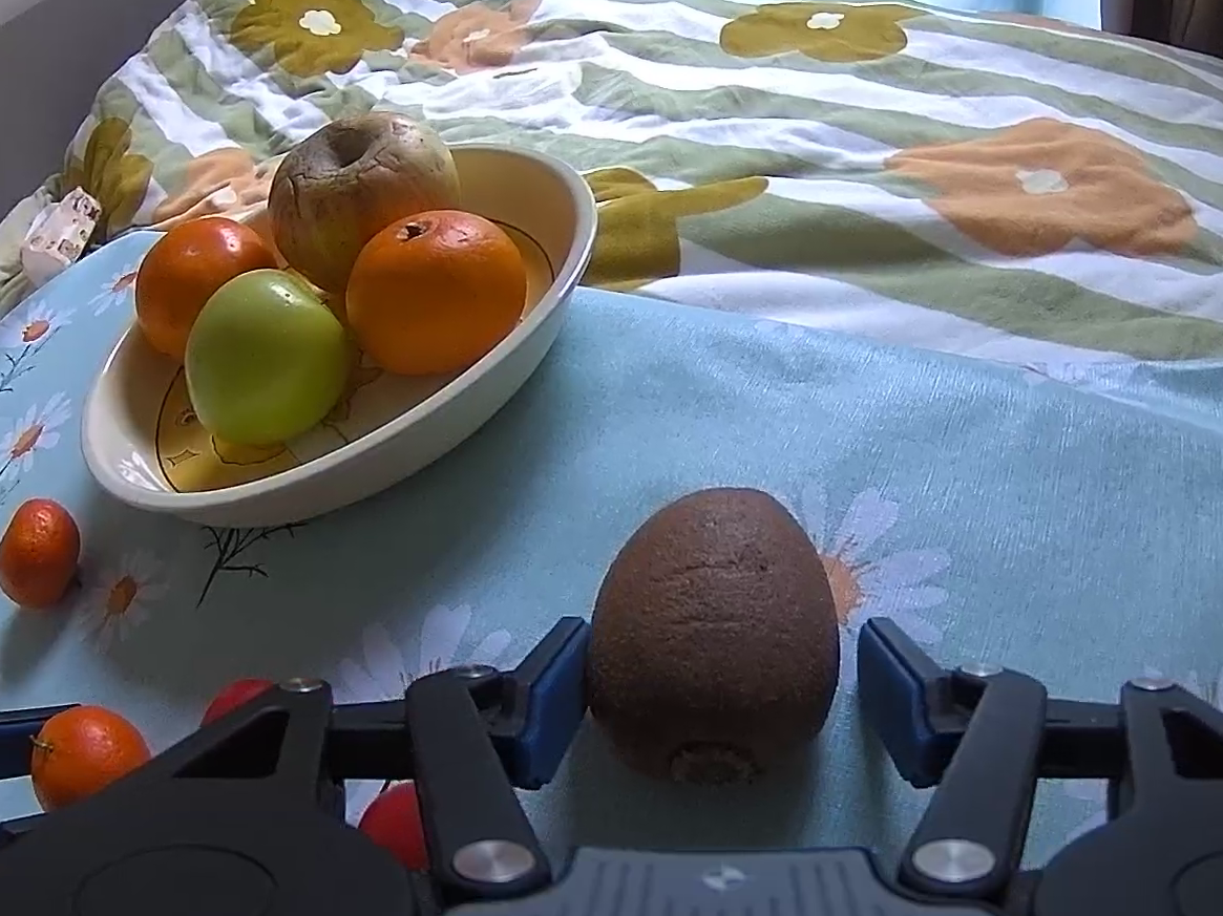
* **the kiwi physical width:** 0.041 meters.
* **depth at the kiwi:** 0.120 meters.
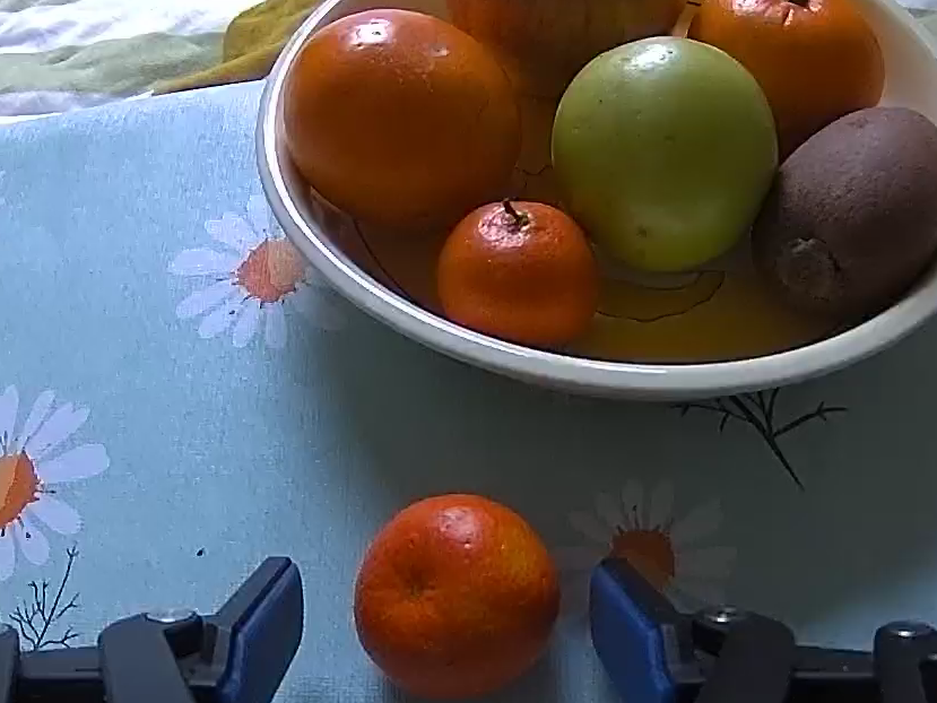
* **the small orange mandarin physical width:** 0.037 meters.
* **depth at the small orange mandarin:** 0.144 meters.
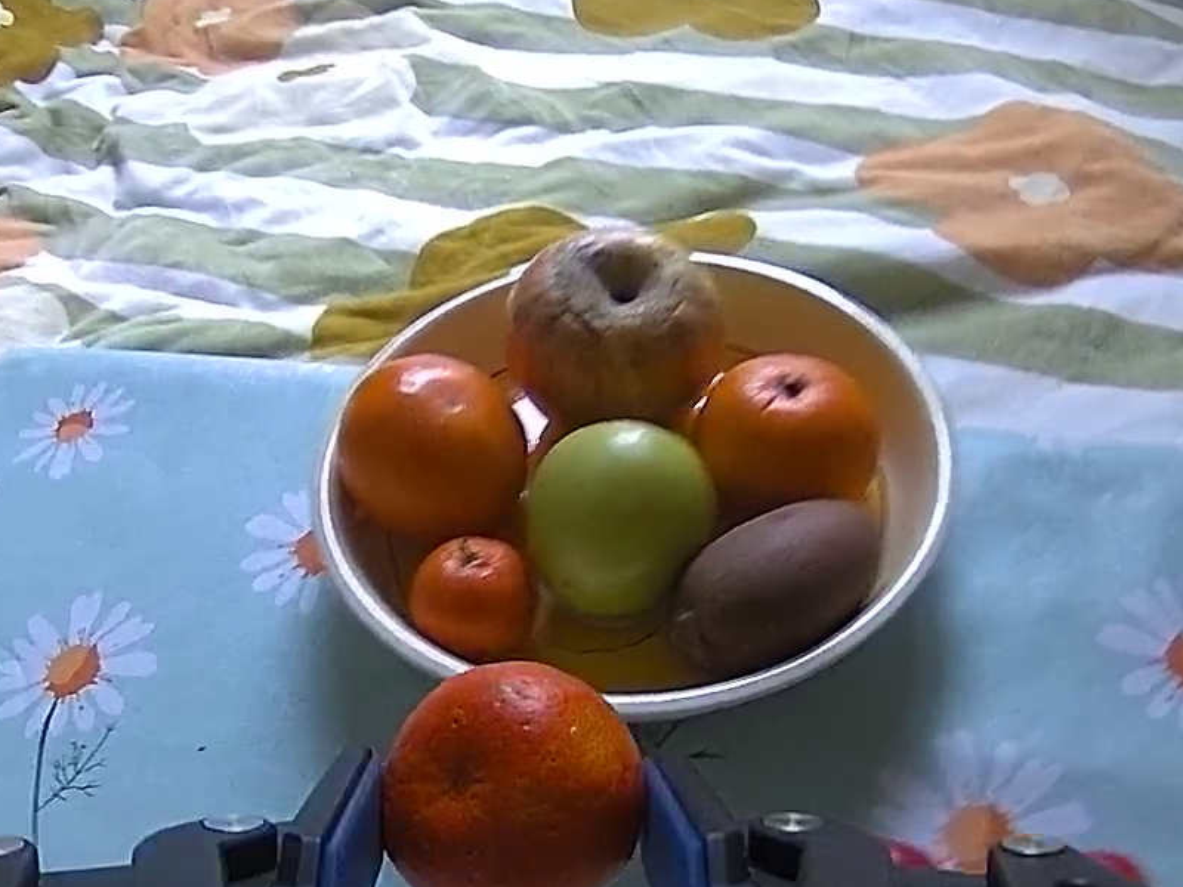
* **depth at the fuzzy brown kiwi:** 0.280 meters.
